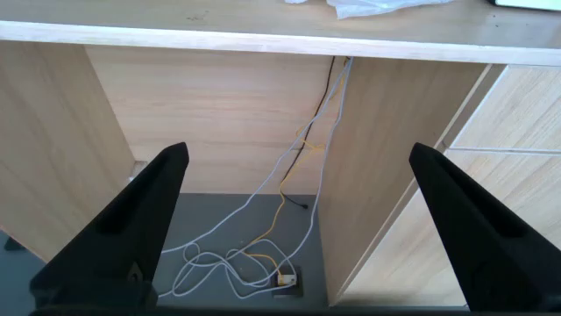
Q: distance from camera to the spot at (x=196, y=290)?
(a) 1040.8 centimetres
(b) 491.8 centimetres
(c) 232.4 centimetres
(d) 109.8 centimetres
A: d
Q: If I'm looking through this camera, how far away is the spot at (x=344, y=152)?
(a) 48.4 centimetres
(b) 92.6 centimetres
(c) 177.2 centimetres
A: b
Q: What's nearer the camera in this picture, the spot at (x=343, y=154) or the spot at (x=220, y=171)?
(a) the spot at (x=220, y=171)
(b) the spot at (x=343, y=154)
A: b
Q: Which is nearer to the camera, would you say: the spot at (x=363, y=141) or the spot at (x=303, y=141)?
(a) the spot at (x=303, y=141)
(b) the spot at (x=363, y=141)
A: b
